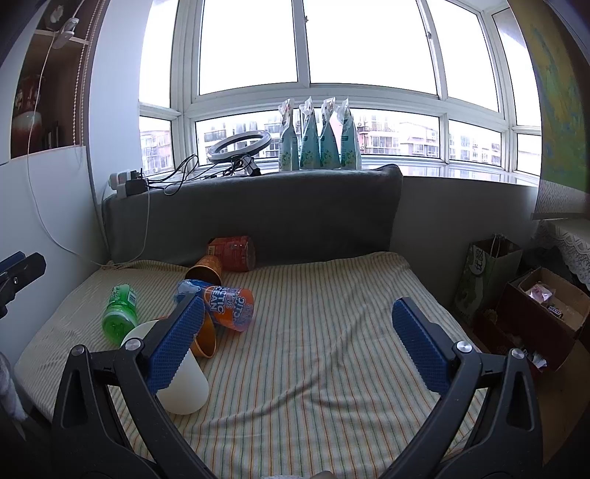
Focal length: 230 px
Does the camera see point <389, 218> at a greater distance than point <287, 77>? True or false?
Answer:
False
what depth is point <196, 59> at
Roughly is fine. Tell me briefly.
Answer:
96 cm, roughly.
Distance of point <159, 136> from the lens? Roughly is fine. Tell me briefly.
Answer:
97 cm.
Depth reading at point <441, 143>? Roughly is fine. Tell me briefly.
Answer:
Estimated at 116 cm.
